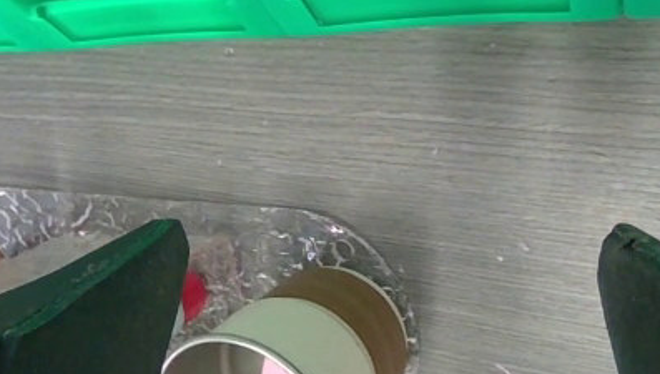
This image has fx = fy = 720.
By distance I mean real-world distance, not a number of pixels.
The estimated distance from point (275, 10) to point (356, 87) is 5.7 centimeters.
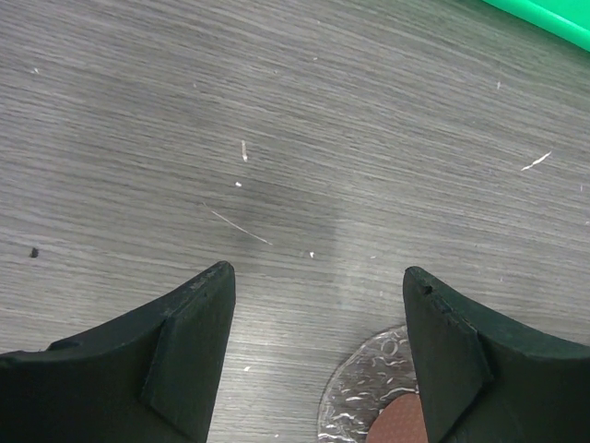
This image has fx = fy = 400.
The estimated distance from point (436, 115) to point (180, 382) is 20.2 centimeters.
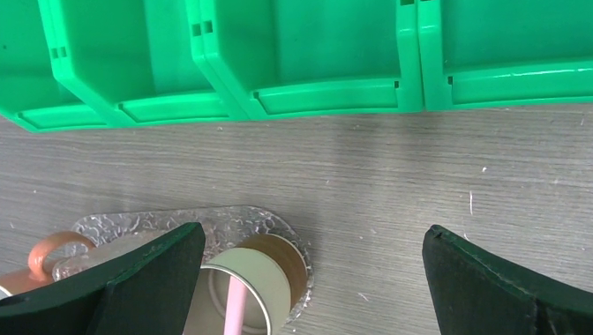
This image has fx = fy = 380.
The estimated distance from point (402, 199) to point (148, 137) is 23.6 centimeters.
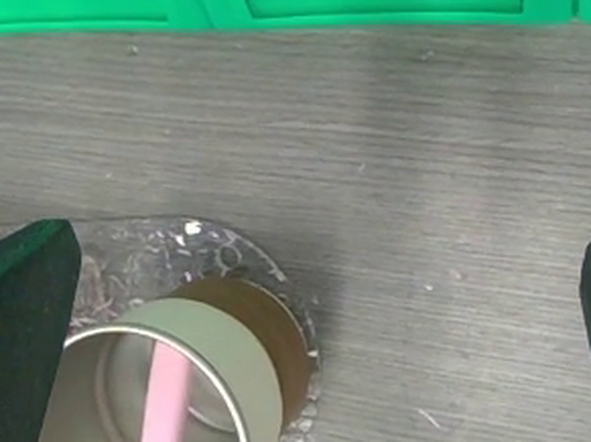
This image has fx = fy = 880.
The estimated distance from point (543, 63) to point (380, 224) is 8.4 centimeters.
